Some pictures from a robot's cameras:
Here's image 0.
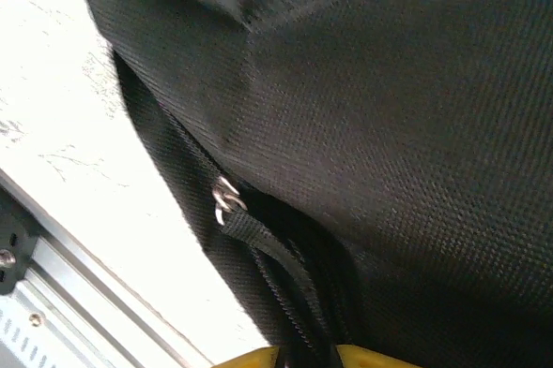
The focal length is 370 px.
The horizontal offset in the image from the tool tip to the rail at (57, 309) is 183 mm left.
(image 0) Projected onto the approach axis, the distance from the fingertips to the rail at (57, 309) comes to 150 mm.
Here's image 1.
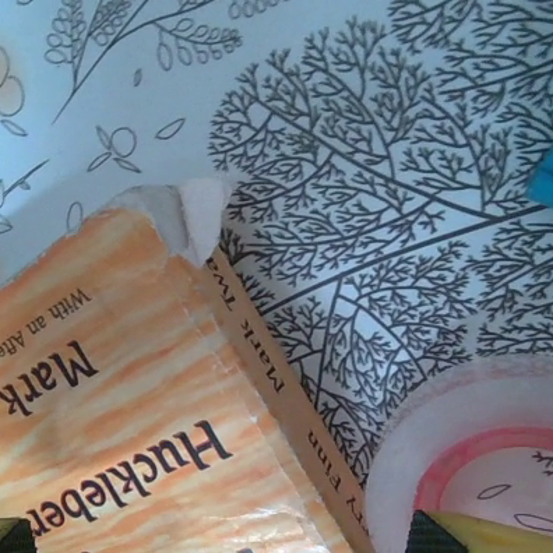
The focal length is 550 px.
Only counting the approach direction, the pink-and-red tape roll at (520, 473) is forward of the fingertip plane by 7 mm.
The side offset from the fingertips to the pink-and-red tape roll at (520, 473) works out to 53 mm right.
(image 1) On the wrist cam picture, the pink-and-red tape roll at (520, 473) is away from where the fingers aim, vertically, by 9 mm up.
